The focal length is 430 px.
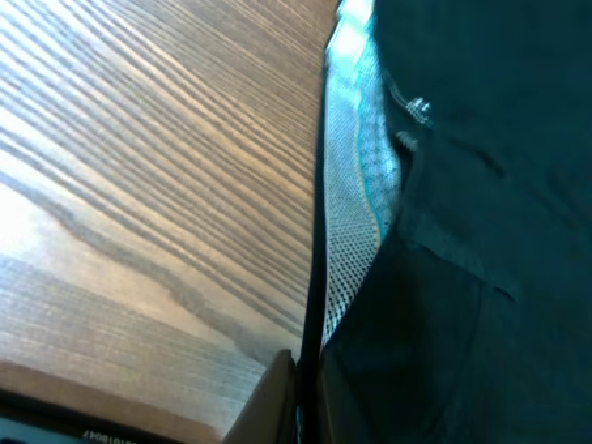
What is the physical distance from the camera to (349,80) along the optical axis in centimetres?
25.1

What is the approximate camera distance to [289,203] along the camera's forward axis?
291mm

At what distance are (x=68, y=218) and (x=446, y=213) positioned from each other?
8.91 inches

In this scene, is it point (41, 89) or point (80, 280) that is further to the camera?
point (80, 280)

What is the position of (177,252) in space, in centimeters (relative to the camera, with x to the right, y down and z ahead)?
(-7.7, 2.0, 27.9)

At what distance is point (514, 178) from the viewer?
273 mm

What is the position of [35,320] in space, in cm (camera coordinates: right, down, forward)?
(-16.1, 6.1, 26.6)

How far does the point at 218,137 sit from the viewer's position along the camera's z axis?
10.41 inches

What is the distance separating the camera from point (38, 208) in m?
0.248

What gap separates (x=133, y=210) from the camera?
0.863 feet

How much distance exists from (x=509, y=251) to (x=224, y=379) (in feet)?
0.720

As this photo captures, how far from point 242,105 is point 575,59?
22.4 centimetres

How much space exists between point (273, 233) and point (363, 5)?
158 mm

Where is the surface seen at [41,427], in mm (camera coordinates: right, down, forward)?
(-155, 126, 262)

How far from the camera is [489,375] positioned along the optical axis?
0.260 meters

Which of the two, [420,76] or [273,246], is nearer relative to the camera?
[420,76]

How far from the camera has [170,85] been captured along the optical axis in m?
0.248

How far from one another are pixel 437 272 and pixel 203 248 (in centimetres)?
14.9

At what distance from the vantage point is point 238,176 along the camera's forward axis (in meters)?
0.275

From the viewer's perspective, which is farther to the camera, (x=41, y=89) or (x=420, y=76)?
(x=420, y=76)

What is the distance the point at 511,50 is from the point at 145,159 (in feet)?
0.782
